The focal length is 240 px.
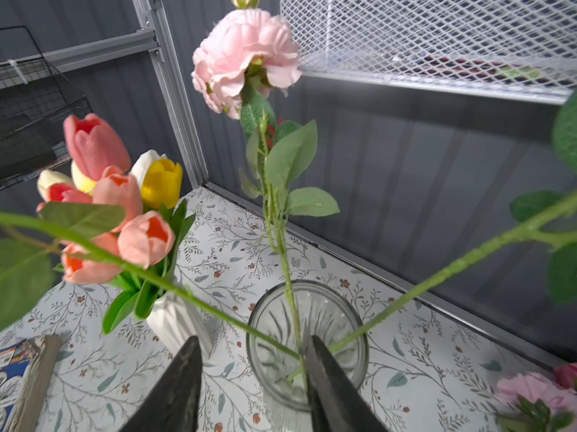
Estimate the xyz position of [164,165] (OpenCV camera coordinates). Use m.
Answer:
(-0.115, -0.044, 0.209)

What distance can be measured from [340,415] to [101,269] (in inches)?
6.00

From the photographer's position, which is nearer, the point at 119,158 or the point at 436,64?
the point at 119,158

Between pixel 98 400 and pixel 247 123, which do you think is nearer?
pixel 247 123

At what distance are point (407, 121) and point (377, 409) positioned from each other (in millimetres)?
364

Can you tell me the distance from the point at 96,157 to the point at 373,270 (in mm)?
477

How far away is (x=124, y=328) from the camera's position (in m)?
0.416

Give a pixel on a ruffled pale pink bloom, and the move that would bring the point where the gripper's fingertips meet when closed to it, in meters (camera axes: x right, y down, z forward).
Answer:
(247, 55), offset (-0.017, -0.154, 0.071)

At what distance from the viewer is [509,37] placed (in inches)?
7.26

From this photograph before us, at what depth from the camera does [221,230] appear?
1.927ft

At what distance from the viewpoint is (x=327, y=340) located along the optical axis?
221mm

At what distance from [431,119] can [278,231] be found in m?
0.260

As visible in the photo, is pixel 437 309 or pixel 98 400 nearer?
pixel 98 400

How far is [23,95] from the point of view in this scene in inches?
14.38

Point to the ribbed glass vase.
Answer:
(344,322)

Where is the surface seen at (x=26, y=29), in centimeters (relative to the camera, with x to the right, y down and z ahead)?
(-42.8, -28.6, 33.5)

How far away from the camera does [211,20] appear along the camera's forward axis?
0.428 meters

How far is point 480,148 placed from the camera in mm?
319

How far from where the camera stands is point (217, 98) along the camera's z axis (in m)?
0.198
